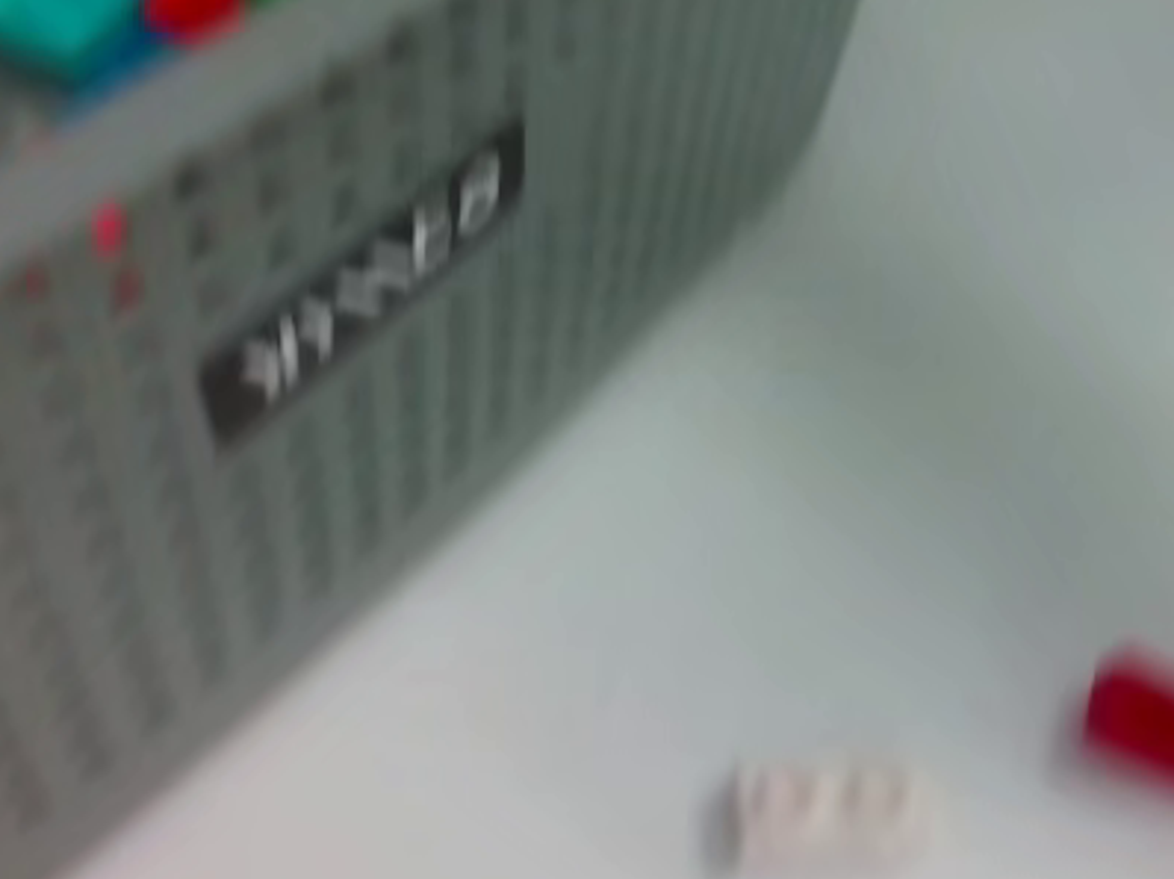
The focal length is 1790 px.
Any idea how wide the white block seen at [827, 809] is? A rough figure will do. Tell me briefly. Looks like 0.02 m.
Depth to the white block seen at [827, 809], please. A rough figure will do. Tell me briefly. It's 0.29 m away.
